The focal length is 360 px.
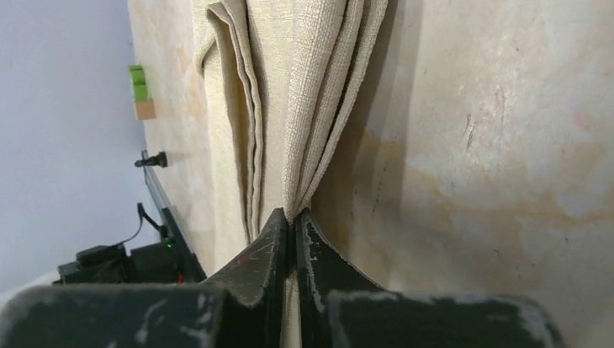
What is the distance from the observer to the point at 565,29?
7.5cm

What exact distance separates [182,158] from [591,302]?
40.6 cm

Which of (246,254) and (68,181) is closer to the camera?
(246,254)

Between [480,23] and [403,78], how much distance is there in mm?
29

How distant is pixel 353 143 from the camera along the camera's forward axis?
0.469ft

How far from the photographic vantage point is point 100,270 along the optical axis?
0.44 m

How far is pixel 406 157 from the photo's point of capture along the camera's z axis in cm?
12.0

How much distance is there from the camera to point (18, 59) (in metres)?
0.57

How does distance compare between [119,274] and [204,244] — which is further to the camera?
[119,274]

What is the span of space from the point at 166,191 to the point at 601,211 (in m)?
0.58

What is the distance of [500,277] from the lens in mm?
99

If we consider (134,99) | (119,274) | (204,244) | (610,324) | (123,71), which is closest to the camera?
(610,324)

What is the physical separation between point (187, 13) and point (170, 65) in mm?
106

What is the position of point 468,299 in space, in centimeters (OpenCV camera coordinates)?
(1.5, 1.2, 3.4)

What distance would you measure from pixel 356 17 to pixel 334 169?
0.07 m

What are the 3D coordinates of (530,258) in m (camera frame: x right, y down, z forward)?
(0.056, 0.021, 0.091)

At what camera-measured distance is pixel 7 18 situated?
21.29 inches

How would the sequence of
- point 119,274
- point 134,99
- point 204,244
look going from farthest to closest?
1. point 134,99
2. point 119,274
3. point 204,244

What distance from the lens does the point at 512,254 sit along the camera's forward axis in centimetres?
9.5

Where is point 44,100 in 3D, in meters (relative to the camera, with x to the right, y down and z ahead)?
(-0.452, -0.126, 0.612)

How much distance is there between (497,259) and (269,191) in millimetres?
129

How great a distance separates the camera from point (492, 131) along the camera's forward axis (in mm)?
93

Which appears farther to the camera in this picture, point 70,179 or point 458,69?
point 70,179
